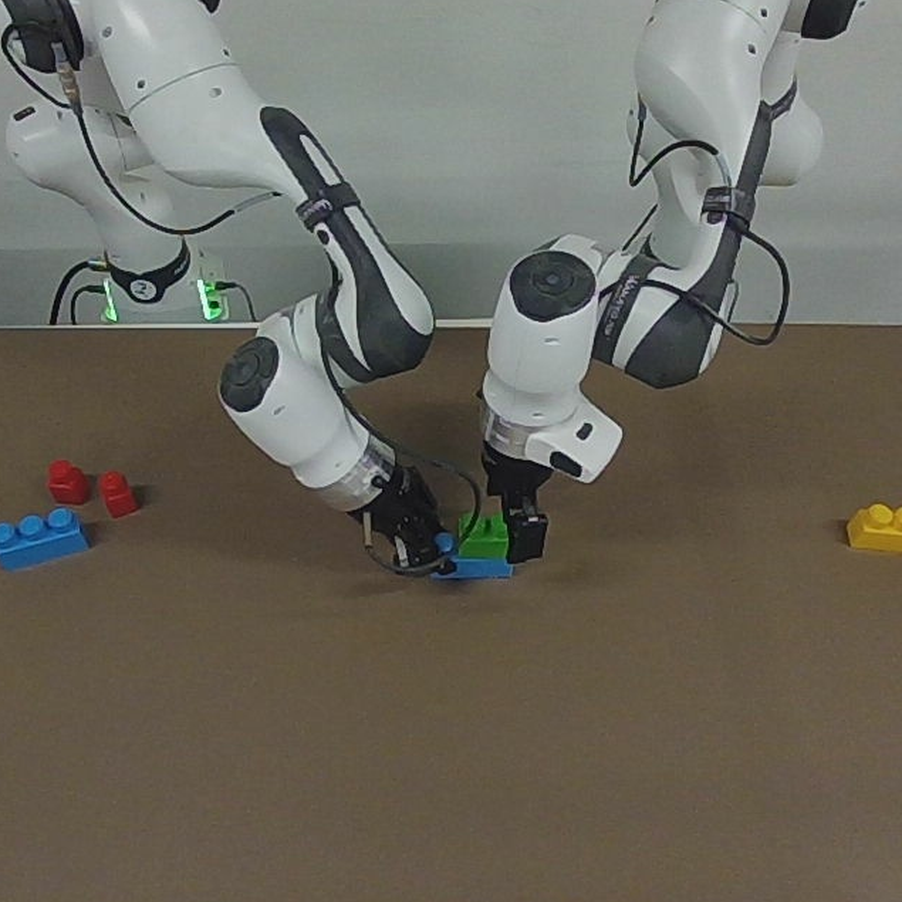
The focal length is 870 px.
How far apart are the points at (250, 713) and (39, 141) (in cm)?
74.0
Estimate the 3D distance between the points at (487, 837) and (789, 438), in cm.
64.5
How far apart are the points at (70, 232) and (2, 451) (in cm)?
92.0
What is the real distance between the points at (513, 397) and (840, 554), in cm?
51.9
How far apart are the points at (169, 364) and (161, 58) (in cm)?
51.1
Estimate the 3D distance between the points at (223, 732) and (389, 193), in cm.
126.9
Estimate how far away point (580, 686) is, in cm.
93.1
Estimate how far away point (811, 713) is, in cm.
91.4
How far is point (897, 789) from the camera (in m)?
0.872
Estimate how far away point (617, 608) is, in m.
0.987
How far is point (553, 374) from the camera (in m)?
0.719
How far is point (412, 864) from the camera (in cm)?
82.4
